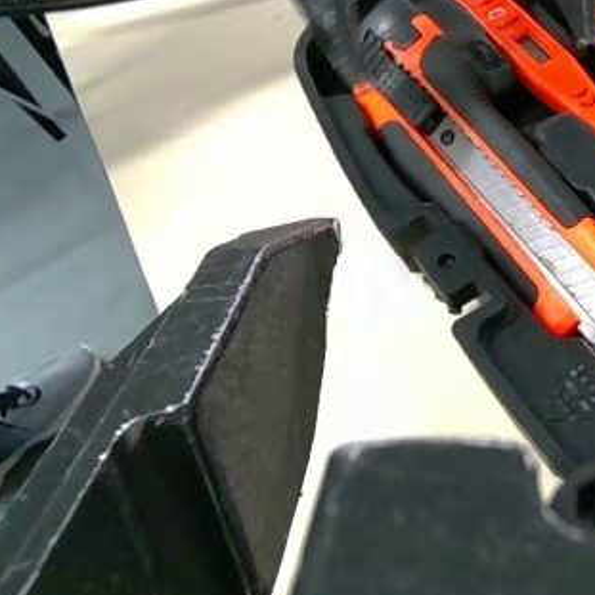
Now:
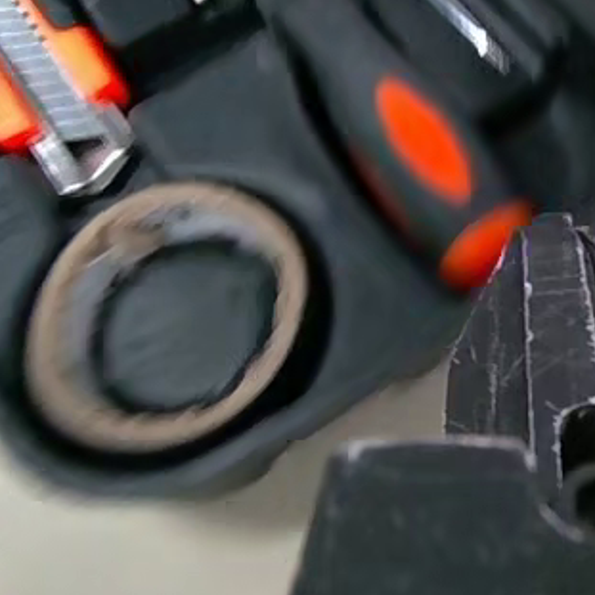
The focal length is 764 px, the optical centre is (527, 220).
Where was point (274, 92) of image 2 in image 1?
out of view
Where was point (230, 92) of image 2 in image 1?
out of view
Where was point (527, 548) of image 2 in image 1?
on the gripper
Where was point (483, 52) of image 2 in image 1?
out of view
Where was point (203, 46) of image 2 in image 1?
out of view
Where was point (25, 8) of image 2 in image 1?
[549, 213]
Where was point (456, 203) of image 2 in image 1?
out of view
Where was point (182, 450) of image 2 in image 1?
out of view
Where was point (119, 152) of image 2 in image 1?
out of view
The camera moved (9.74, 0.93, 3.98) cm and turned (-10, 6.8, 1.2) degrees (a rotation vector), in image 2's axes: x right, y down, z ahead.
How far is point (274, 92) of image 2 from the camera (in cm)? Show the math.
In image 1: out of view, so can't triangulate
Depth by eye ≈ 16.5 cm
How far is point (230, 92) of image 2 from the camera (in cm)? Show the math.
In image 1: out of view, so can't triangulate
Depth by eye ≈ 16.5 cm
